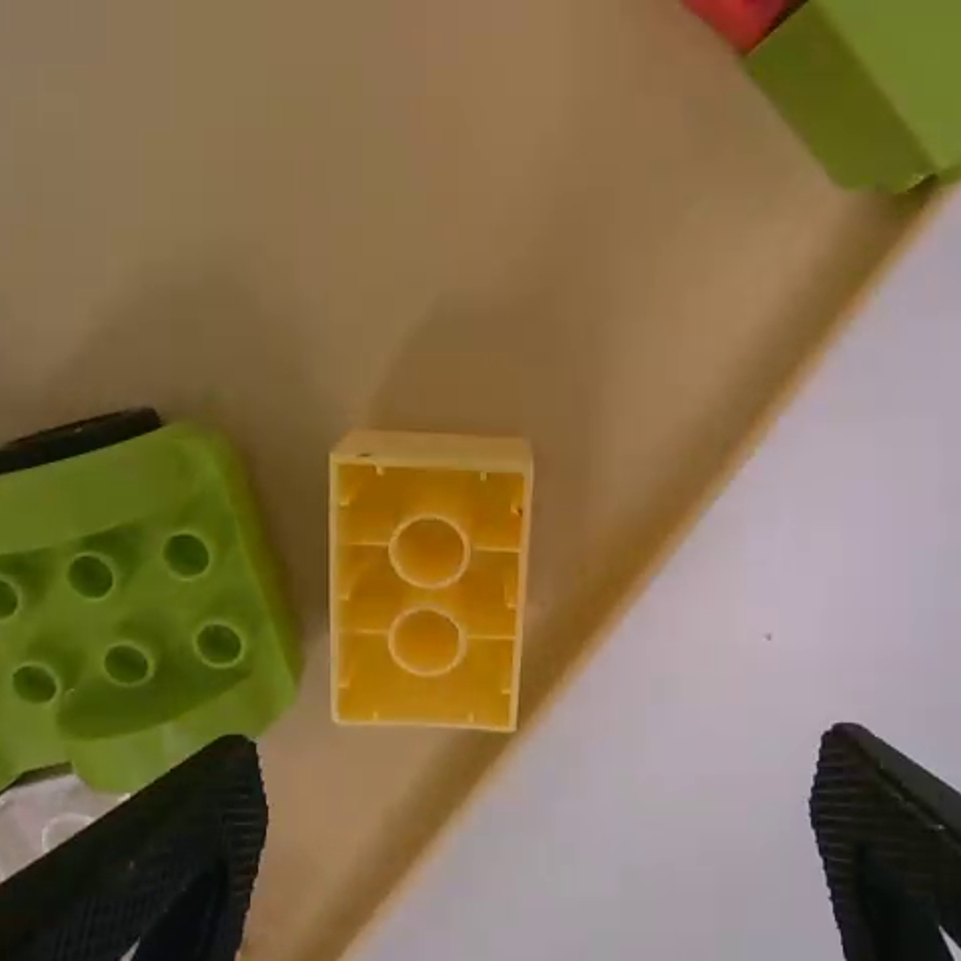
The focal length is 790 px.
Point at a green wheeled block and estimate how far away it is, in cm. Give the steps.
Position in the image: (93, 603)
Edge pixels: (22, 450), (101, 787)
Size in pixels = √((101 − 22)² + (787 − 450)²) = 346 px
Physical size ≈ 5.8 cm
Depth = focal length × physical size ÷ size in pixels = 790 × 5.8 ÷ 346 = 13.2 cm
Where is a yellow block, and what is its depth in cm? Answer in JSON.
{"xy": [427, 581], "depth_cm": 12.9}
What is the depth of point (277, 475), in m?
0.15
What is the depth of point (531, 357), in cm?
14.4
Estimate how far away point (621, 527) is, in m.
0.15
